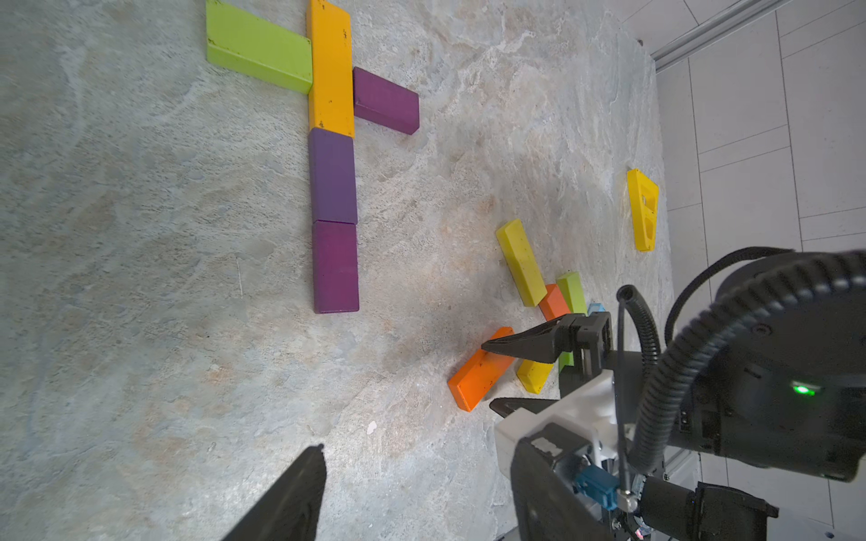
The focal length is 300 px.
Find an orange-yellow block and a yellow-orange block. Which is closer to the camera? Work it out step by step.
Orange-yellow block: pixel (485, 367), depth ≈ 27.6 cm
Yellow-orange block: pixel (329, 25), depth ≈ 21.5 cm
Compare the depths: 21.5 < 27.6
Closer: yellow-orange block
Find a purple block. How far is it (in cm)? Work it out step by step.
Pixel: (386, 104)
Endpoints: (353, 90), (419, 113)
Size in the image = √((419 - 353)² + (113 - 90)²) = 70 px
Physical size ≈ 5.6 cm
Depth = focal length × physical size / size in the image = 300 × 5.6 / 70 = 24.0 cm
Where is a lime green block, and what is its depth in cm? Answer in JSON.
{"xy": [251, 46], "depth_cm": 18.5}
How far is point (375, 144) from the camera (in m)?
0.245
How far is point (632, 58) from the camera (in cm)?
59.1
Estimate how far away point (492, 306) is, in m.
0.309
